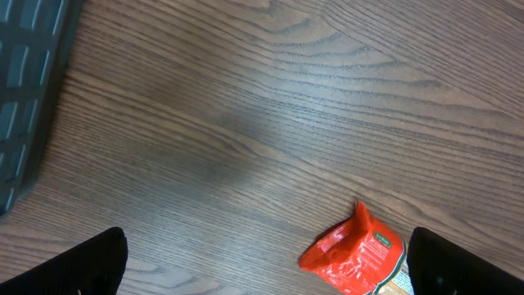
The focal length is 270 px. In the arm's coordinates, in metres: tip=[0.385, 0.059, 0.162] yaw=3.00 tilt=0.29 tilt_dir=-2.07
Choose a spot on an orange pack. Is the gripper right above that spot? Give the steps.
Orange pack: pixel (355, 257)
Going straight down, the gripper lands at: (245, 150)
Gap right in the picture ≈ 0.109 m
Gap up in the picture ≈ -0.106 m
Picture right, in the arm's axes = (cos(yaw), sin(yaw)) = (cos(3.00), sin(3.00)) = (-0.990, 0.141)
Picture up, in the arm's axes = (-sin(yaw), cos(yaw)) = (-0.141, -0.990)
Move = gap right × picture right + gap up × picture up = 0.109 × (-0.990, 0.141) + (-0.106) × (-0.141, -0.990) = (-0.093, 0.120) m
New position = tip + move = (0.385, 0.059) + (-0.093, 0.120) = (0.292, 0.179) m
Length of the move = √((-0.093)² + 0.120²) = 0.152 m
Lined up (within 0.02 m)? 0.152 ≥ 0.02, so no
